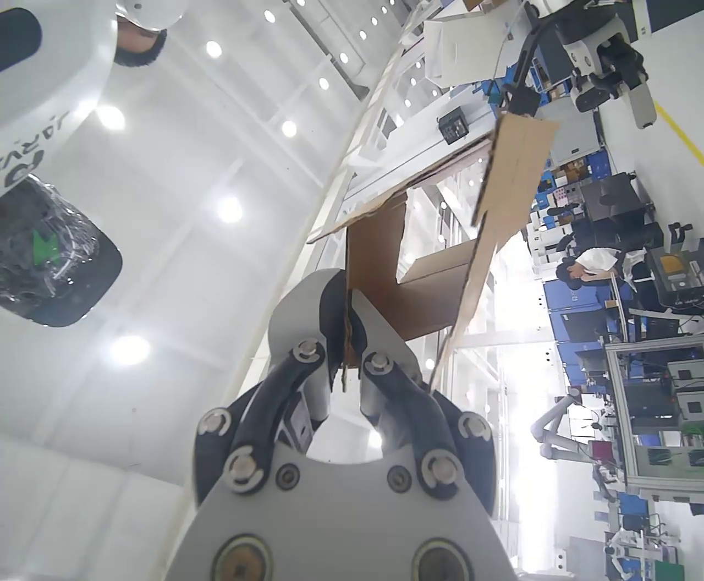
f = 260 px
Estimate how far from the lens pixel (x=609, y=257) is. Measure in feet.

7.9

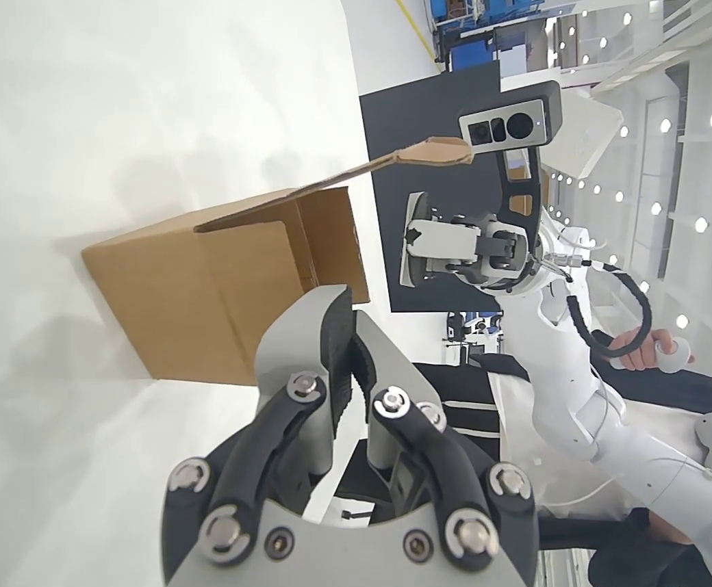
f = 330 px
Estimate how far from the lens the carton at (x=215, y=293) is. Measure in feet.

0.4

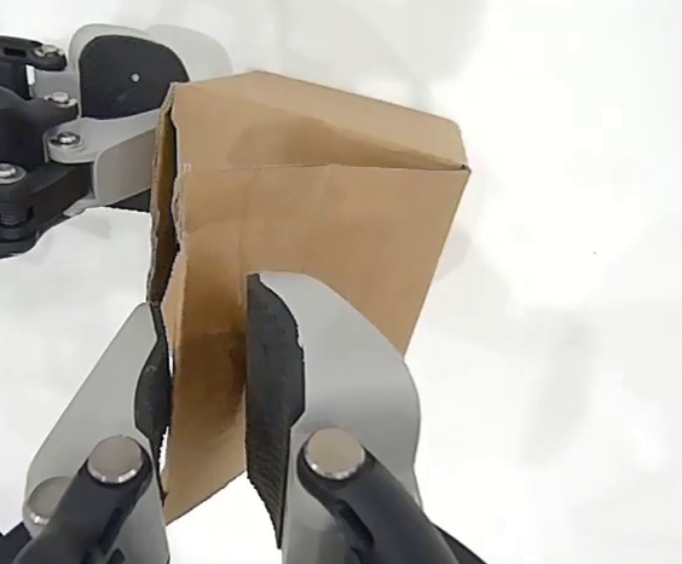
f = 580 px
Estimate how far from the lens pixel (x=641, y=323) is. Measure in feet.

0.8

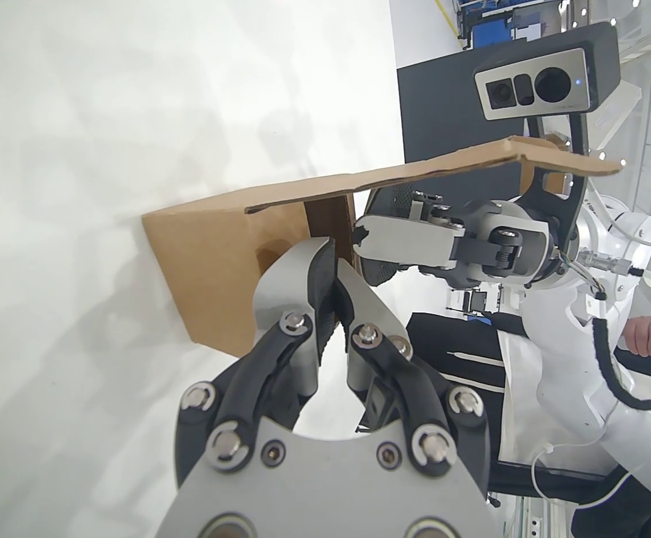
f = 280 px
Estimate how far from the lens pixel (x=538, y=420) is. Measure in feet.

1.7

